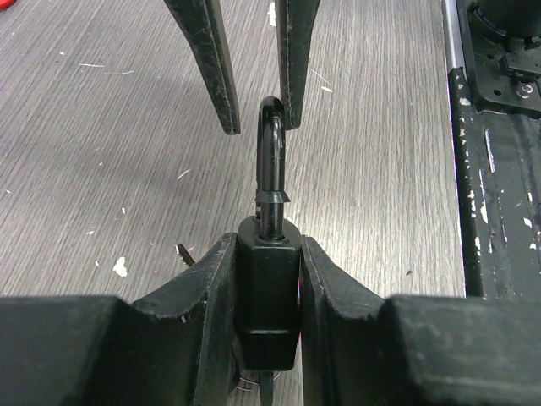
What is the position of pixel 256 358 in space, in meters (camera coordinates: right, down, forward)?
(-0.005, 0.054, 0.117)

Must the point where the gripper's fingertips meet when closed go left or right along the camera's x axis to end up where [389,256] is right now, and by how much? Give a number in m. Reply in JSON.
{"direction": "right", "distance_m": 0.071}

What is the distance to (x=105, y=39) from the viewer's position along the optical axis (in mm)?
247

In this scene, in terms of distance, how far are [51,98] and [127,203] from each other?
98mm

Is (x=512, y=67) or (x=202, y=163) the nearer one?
(x=202, y=163)

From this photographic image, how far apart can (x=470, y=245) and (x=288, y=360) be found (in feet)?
0.481

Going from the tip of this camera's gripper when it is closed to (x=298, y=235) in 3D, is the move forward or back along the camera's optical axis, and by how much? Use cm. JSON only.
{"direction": "back", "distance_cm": 2.7}

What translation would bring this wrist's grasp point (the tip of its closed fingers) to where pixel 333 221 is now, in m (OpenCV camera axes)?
(0.040, -0.007, 0.049)

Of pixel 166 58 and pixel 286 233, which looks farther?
pixel 166 58

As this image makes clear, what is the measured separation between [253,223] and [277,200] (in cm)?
1.8

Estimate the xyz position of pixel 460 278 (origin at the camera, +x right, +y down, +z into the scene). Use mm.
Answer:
(110, 43, 191)

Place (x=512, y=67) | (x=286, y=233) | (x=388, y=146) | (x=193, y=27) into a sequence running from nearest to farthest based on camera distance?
(x=193, y=27) < (x=286, y=233) < (x=388, y=146) < (x=512, y=67)

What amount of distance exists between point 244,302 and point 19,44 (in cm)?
25.9

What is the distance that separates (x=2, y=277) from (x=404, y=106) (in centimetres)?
27.3

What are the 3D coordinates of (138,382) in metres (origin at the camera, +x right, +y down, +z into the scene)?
(-0.017, 0.023, 0.042)

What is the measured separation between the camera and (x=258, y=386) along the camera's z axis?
0.157 meters

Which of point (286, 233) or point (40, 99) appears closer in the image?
point (286, 233)

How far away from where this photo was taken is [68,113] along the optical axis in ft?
0.704

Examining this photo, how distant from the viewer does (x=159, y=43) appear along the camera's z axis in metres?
0.251

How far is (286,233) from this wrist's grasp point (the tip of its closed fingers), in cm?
3.0

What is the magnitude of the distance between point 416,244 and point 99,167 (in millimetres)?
197

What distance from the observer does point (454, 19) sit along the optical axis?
302mm

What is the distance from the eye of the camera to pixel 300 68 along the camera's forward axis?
108 mm

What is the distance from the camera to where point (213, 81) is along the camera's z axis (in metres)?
0.109

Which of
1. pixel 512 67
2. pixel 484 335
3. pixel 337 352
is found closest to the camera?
pixel 484 335

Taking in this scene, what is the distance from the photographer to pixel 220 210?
0.641ft

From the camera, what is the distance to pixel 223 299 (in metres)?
0.090
